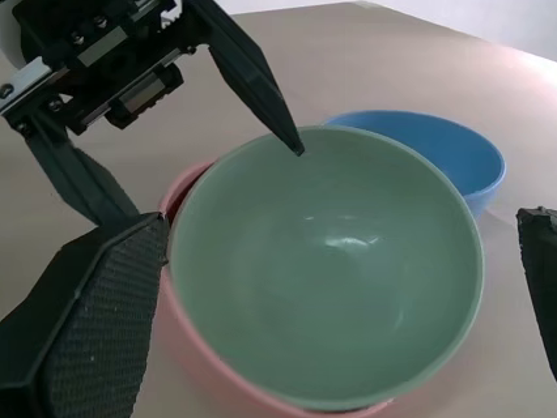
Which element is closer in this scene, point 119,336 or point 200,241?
point 119,336

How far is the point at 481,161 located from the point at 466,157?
15 millimetres

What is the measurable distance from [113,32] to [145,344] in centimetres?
12.9

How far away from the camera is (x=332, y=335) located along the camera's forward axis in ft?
0.74

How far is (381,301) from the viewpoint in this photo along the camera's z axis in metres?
0.23

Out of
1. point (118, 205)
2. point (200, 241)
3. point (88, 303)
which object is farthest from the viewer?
point (200, 241)

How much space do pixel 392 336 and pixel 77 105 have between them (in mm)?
158

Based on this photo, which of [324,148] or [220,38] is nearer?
[220,38]

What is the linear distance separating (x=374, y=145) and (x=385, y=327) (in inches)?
3.20

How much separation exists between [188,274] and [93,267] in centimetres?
14.7

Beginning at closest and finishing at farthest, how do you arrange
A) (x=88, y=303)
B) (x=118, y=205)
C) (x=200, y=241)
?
(x=88, y=303) < (x=118, y=205) < (x=200, y=241)

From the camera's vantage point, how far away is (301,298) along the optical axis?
0.779 ft

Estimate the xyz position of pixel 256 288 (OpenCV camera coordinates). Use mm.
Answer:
(-10, 36, 238)

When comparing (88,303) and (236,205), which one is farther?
(236,205)

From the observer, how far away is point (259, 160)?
0.24 meters

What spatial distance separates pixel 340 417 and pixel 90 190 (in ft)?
0.45

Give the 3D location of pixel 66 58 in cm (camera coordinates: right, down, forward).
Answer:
(-7.4, -5.3, 17.7)

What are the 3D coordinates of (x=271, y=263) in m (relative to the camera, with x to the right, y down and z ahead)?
(-0.003, 0.025, 0.245)

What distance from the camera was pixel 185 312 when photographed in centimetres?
20.7

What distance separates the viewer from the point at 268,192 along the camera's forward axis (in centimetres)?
24.5

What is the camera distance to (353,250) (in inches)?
9.69

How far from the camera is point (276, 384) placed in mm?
206

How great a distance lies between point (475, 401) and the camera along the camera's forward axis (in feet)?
0.75
